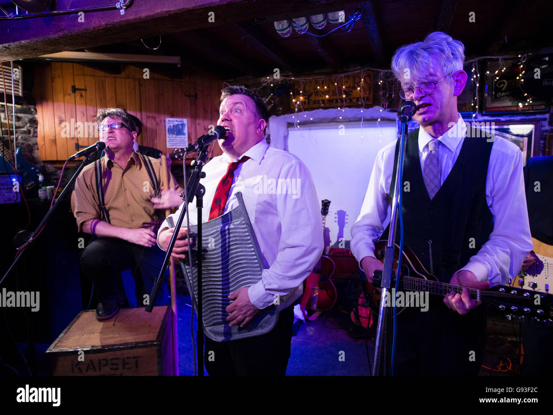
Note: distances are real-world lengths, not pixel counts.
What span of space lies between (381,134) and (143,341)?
4551 millimetres

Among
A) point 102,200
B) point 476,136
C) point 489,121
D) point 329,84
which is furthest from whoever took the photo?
point 329,84

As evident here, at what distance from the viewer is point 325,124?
5.65 meters

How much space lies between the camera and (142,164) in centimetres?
336

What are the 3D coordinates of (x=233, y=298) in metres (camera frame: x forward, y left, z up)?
(1.83, 0.24, -0.52)

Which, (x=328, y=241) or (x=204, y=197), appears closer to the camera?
(x=204, y=197)

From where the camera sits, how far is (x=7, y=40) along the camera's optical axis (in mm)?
2696

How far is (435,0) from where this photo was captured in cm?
330

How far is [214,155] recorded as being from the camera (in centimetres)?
586

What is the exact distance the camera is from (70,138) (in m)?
5.19

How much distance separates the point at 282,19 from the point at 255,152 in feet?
7.68

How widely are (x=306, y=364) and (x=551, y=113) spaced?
14.2 ft

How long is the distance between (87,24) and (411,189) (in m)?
2.66

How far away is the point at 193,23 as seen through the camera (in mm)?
2396

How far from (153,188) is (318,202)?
1.96 meters

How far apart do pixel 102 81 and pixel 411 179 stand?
5374mm

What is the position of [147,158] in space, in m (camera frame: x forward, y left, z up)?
(3.33, 1.33, 0.50)

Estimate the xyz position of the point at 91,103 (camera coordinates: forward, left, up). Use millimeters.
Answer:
(5267, 3012, 1693)

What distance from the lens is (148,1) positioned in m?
2.33

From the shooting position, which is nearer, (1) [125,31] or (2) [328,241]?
(1) [125,31]

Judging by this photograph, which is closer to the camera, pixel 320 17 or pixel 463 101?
pixel 320 17

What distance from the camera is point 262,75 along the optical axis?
18.8 feet

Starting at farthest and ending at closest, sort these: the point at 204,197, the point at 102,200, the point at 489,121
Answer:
1. the point at 489,121
2. the point at 102,200
3. the point at 204,197
